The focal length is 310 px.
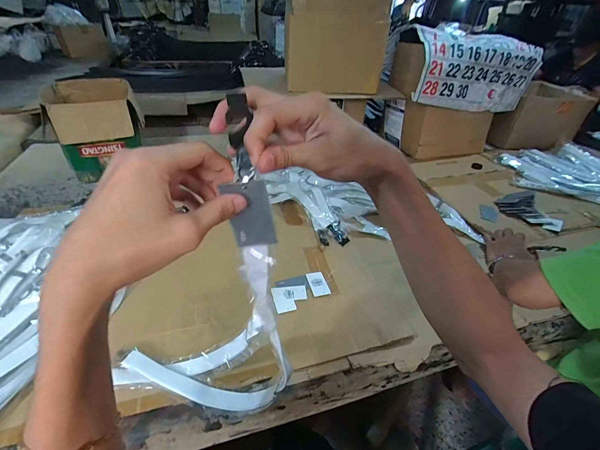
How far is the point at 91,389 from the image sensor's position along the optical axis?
0.621ft

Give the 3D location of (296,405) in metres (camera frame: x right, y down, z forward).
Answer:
(-0.005, 0.304, 0.513)

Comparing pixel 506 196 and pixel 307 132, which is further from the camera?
pixel 506 196

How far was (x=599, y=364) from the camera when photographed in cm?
57.4

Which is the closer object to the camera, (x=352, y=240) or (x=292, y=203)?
(x=352, y=240)

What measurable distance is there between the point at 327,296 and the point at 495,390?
15.27 inches

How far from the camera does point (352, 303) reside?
0.662 meters

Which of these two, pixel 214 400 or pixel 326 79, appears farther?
pixel 326 79

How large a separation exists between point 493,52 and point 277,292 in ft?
3.686

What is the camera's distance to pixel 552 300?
49.9cm

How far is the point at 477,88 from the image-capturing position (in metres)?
1.130

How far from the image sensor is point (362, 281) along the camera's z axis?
0.732 meters

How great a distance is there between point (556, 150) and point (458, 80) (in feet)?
2.073

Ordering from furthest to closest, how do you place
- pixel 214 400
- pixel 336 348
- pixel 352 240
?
pixel 352 240, pixel 336 348, pixel 214 400

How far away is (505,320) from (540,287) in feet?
0.960

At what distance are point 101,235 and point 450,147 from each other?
1423 millimetres

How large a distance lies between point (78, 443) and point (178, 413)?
0.342 metres

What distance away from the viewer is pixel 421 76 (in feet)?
3.446

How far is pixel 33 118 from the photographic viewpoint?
1387 mm

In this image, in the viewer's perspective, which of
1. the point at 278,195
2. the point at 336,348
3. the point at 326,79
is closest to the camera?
the point at 336,348

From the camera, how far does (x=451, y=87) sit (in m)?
1.088

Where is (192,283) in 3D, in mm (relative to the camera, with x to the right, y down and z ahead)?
(-231, 126, 656)

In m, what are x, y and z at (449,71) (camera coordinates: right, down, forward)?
(0.518, -0.533, 1.057)
